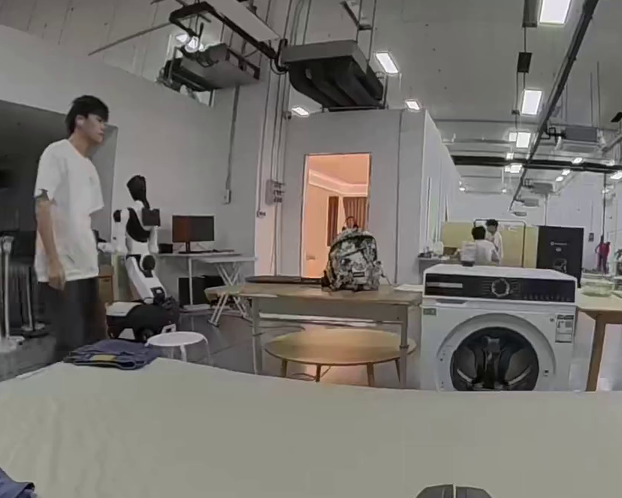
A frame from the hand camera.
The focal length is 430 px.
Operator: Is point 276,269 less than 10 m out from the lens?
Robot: Yes.
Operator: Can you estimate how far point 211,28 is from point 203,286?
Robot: ~3.7 m
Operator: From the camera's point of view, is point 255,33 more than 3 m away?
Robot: Yes.
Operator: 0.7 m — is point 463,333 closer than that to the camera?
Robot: No.
